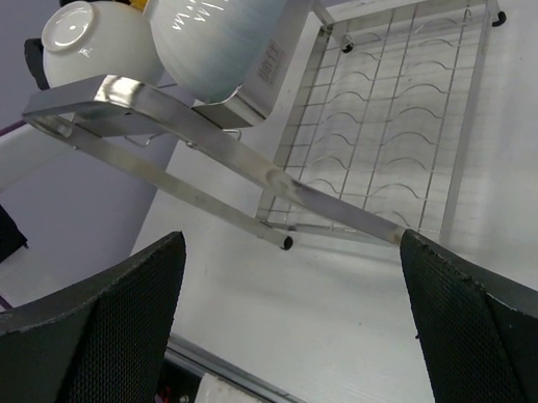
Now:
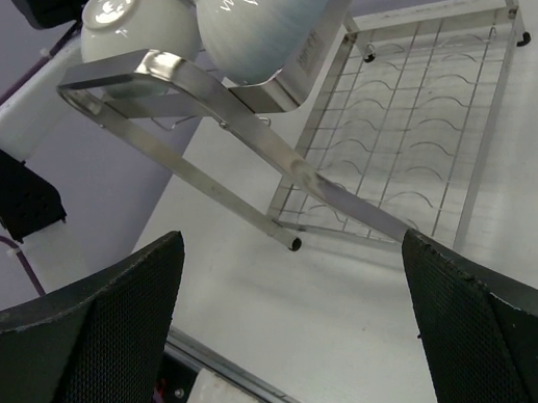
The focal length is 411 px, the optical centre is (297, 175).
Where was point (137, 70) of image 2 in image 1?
[96, 97]
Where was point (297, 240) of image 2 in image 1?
[288, 239]
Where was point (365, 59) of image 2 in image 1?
[343, 50]
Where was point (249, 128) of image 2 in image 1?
[218, 144]
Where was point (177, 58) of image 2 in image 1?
[135, 83]
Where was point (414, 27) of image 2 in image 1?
[389, 14]
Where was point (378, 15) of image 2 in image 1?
[353, 3]
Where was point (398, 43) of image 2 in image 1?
[374, 31]
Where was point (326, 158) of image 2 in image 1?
[310, 154]
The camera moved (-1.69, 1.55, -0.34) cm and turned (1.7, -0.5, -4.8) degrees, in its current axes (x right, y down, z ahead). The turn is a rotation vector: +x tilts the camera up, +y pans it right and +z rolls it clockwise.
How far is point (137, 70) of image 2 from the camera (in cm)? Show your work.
Match in image 1: (96, 97)
Lens distortion: small
Without the rotation = (96, 97) rotated by (-1.7, 0.5, 4.8) degrees = (108, 94)
Shift in x = 108 - 137 = -29 px
Pixels from centre = 108 - 297 = -189 px
Depth = (focal length * move right - pixels from centre * move ahead) / shift = (411 * (-1.69) - (-189) * (-0.34)) / (-29) = (-694.59 - 64.26) / (-29) = -758.85 / (-29) = 26.2 cm
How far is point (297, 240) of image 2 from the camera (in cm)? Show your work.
Match in image 1: (288, 239)
Lens distortion: small
Without the rotation = (288, 239) rotated by (-1.7, 0.5, 4.8) degrees = (286, 251)
Shift in x = 286 - 297 = -11 px
Pixels from centre = 286 - 297 = -11 px
Depth = (focal length * move right - pixels from centre * move ahead) / shift = (411 * (-1.69) - (-11) * (-0.34)) / (-11) = (-694.59 - 3.74) / (-11) = -698.33 / (-11) = 63.5 cm
